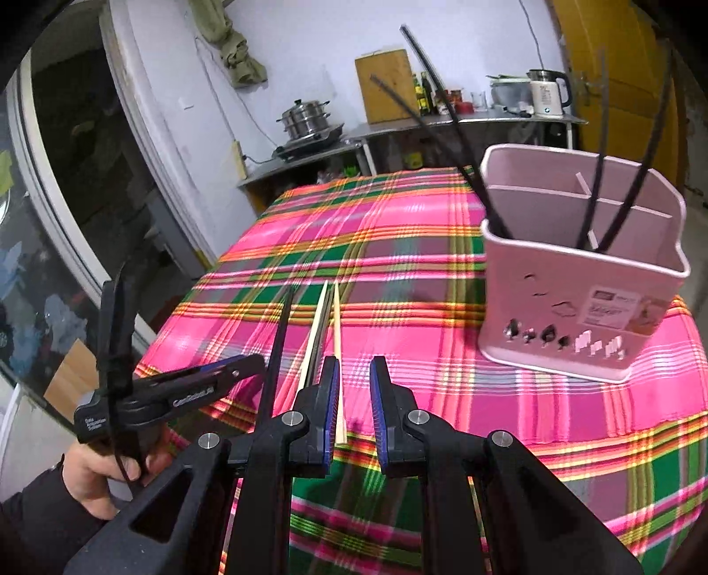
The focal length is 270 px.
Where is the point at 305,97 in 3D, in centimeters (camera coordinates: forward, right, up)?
(134.5, -28.8, 124.3)

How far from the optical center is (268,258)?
0.438 meters

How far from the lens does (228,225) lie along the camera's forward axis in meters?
1.340

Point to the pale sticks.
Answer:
(337,354)

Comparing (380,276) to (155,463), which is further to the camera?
(380,276)

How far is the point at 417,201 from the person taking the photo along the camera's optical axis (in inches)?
16.52

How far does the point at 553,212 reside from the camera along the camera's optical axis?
13.2 centimetres

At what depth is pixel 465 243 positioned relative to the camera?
11.96 inches

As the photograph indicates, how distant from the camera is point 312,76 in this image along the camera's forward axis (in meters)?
1.240

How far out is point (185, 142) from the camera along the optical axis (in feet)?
3.267

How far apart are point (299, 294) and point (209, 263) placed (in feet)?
4.366

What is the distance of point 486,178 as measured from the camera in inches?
5.53

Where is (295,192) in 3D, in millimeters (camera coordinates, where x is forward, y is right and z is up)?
(693, -151, 285)

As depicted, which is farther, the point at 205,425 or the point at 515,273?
the point at 205,425

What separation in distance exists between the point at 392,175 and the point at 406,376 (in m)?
0.485

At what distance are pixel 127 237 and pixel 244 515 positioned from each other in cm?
330.3

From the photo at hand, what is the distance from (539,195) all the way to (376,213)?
30.8 centimetres

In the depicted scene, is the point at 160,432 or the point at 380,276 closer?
the point at 160,432
